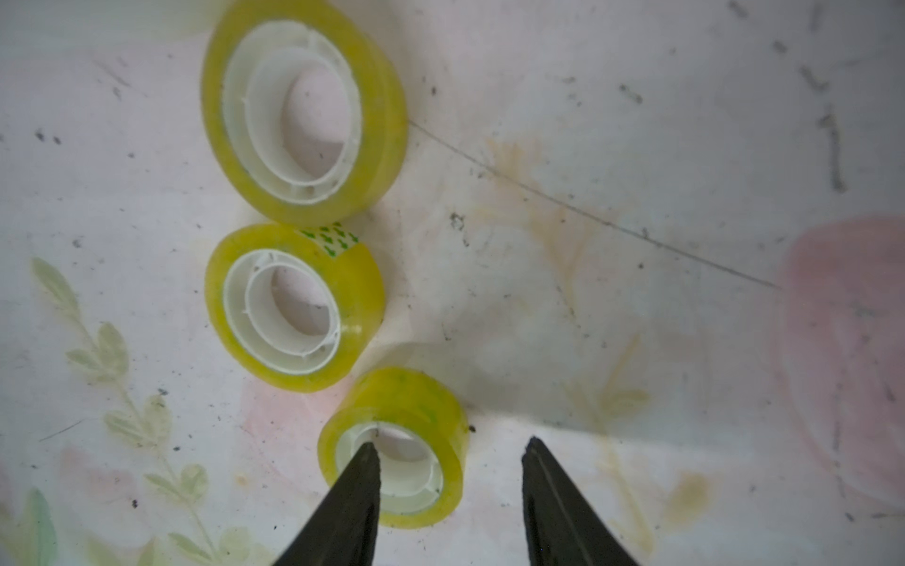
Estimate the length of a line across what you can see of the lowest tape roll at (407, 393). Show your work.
True size ≈ 4.6 cm
Edges: (342, 403), (462, 491)
Size in pixels = √((462 - 342)² + (491 - 403)²) = 149 px
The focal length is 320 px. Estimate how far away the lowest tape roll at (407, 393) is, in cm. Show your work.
Distance from the camera = focal length × true size / size in pixels = 320 × 4.6 / 149 = 9.9 cm
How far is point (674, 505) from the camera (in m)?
0.108
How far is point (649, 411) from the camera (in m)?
0.099
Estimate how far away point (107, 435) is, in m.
0.148
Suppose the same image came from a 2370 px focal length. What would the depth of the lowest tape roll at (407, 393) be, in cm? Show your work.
Distance from the camera = focal length × true size / size in pixels = 2370 × 4.6 / 149 = 73.2 cm
